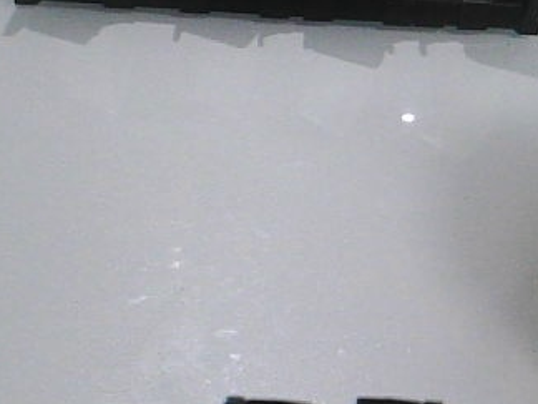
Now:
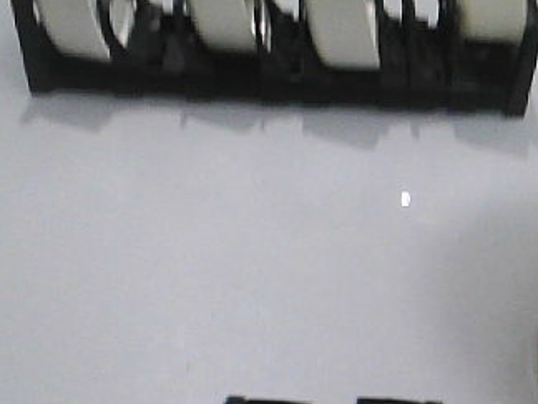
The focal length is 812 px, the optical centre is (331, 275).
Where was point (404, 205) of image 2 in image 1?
[409, 125]
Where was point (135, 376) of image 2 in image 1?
[132, 302]
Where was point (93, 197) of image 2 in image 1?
[84, 114]
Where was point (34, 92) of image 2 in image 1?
[18, 1]
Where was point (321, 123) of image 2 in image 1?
[323, 38]
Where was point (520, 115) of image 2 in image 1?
[534, 31]
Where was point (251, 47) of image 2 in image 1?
out of view
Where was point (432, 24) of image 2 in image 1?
out of view
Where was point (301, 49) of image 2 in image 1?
out of view
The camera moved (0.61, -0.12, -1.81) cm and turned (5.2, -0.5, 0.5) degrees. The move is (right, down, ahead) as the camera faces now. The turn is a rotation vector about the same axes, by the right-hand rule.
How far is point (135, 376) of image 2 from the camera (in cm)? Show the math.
In image 1: (132, 302)
Lens distortion: small
Corrected for the turn = (132, 302) rotated by (-5.2, 0.5, -0.5) degrees = (139, 378)
Parallax in x = 139 - 135 = 4 px, too small to triangulate
Depth: about 44.8 cm
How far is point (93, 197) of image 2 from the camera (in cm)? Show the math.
In image 1: (84, 114)
Lens distortion: small
Corrected for the turn = (84, 114) rotated by (-5.2, 0.5, -0.5) degrees = (94, 192)
Parallax in y = 192 - 197 = -5 px, too small to triangulate
Depth: about 56.7 cm
